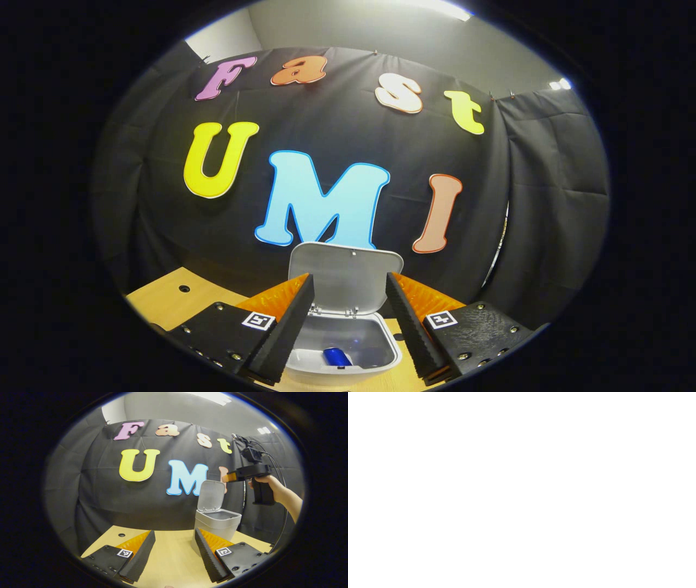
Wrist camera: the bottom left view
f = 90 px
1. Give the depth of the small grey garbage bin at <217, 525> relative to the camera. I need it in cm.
32.9cm
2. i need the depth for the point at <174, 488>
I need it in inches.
29.8in
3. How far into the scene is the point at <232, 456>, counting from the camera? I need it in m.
0.966m
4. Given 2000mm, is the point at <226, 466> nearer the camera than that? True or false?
True
